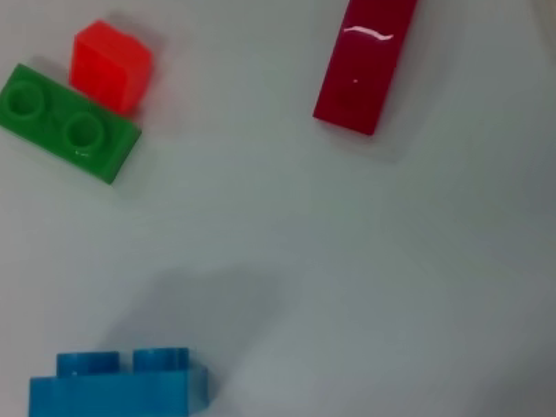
Is the spot at 70,259 out past 100 millimetres from the camera? Return a boolean.
=> True
I'd like the distance from the camera to the spot at 537,285. Roughly is fine. Reply in plain English.
=> 197 millimetres, roughly.
Estimate depth: the spot at 132,284. Roughly is fine. Reply in plain English.
=> It's roughly 202 millimetres from the lens.
